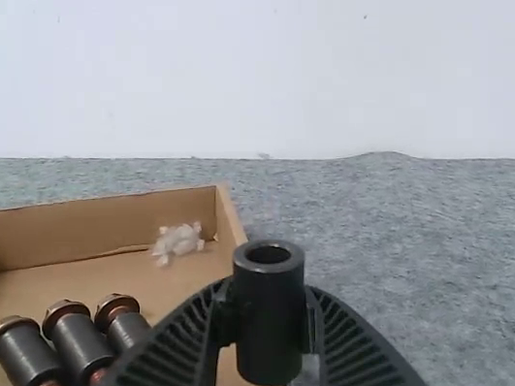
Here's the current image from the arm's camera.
Range to the upright black sleeve?
11 centimeters
Please, the length of the upright black sleeve?
4 centimeters
For the upright black sleeve, is its width over 4 centimeters? (Y/N)
N
